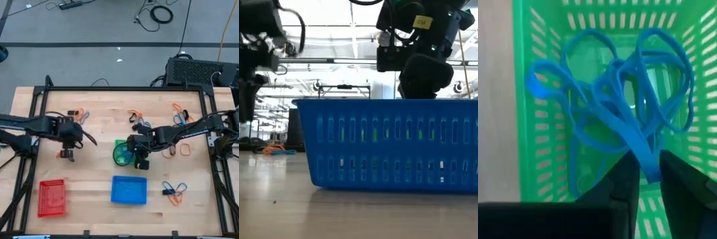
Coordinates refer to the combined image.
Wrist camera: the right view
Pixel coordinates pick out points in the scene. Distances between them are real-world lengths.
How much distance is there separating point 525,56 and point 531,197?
0.07 m

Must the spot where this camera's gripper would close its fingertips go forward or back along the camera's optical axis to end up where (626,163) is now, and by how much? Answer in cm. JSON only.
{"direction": "back", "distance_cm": 2.2}

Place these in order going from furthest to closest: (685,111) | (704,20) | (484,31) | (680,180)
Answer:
(484,31), (685,111), (704,20), (680,180)

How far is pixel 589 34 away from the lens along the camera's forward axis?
16.1 centimetres

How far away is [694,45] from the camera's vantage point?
5.43 inches

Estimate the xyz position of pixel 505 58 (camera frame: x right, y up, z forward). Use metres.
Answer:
(-0.066, 0.045, 0.171)

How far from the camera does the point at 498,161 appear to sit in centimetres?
16.9

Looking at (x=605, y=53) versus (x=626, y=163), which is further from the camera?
(x=605, y=53)

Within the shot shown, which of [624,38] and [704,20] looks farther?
[624,38]

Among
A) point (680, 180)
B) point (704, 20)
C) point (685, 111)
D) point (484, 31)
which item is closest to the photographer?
point (680, 180)

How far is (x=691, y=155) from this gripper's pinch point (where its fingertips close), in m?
0.06

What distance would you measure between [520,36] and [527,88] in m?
0.03

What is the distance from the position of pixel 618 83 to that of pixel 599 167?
0.210 ft

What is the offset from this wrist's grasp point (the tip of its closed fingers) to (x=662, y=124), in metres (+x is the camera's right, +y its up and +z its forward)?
(0.018, 0.015, 0.041)

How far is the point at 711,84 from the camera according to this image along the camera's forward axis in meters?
0.12

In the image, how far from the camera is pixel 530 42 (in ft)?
0.39

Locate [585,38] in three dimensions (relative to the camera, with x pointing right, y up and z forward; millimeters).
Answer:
(-8, 61, 164)

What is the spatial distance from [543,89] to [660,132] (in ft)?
0.28

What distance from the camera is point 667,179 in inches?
3.39

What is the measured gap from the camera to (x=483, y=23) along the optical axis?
0.17 metres

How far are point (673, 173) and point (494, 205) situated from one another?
0.202 feet

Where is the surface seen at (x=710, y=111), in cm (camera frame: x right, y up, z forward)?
(6.9, 0.5, 12.3)

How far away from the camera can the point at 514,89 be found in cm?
17.0

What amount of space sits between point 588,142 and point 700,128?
0.08 m

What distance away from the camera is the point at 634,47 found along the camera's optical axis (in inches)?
6.37

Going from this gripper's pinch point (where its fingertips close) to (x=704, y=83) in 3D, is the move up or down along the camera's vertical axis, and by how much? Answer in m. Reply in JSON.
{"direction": "up", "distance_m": 0.042}

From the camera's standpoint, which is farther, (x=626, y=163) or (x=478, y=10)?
(x=478, y=10)
